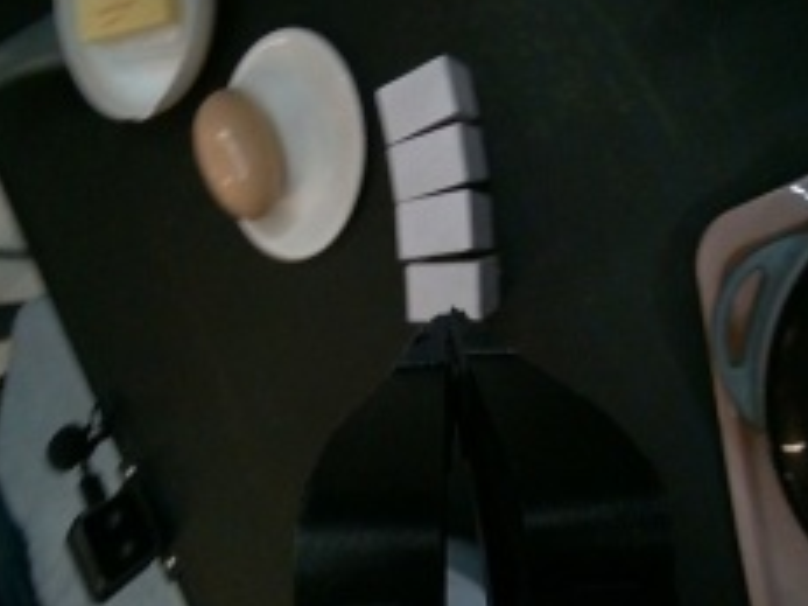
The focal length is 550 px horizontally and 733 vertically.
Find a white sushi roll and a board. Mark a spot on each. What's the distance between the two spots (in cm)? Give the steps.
White sushi roll: pixel (435, 162), depth ~ 27.2 cm
Board: pixel (743, 467), depth ~ 25.0 cm
Gap across the image ~ 17.7 cm
Depth gap = 27.2 - 25.0 = 2.2 cm
Distance = sqrt(gap across the image**2 + depth gap**2) = sqrt(17.7**2 + 2.2**2) = 17.8 cm
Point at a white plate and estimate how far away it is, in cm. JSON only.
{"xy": [309, 82], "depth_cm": 33.2}
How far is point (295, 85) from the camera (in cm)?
33.7
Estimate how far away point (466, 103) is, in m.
0.284
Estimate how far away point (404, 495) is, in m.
0.075
